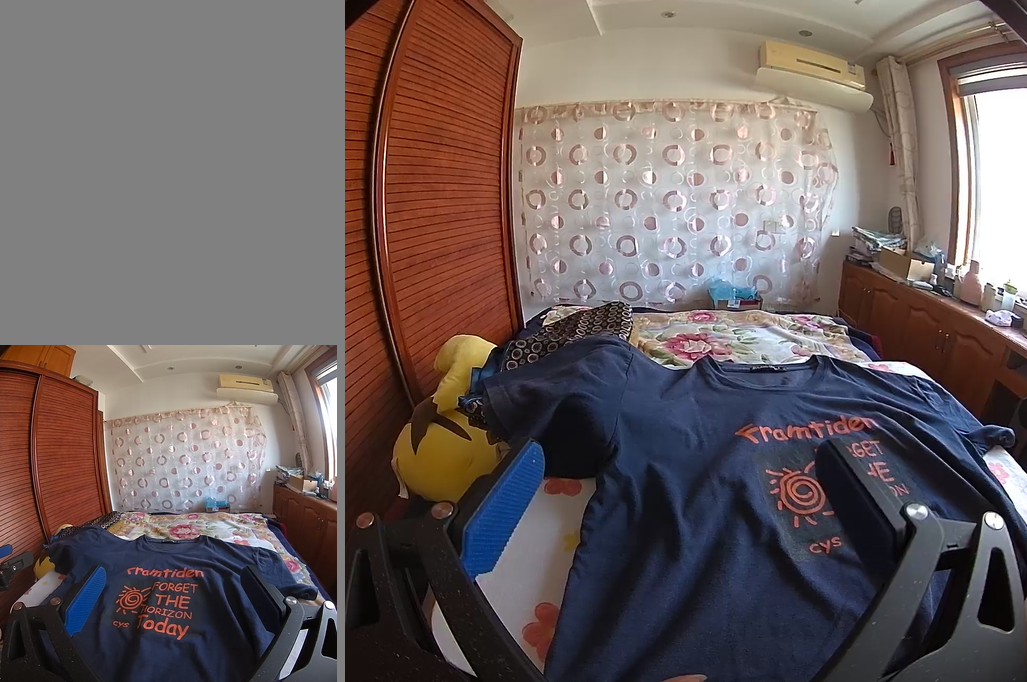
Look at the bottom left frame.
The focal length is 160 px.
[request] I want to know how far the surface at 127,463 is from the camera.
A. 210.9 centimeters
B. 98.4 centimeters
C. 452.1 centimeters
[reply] A
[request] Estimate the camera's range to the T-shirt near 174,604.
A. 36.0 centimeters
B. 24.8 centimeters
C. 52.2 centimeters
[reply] B
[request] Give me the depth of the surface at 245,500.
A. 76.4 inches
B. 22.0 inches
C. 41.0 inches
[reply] A
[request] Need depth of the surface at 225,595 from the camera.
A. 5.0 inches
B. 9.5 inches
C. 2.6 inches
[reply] B
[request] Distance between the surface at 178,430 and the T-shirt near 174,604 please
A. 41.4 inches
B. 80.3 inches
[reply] B
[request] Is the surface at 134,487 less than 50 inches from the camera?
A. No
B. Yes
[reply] A
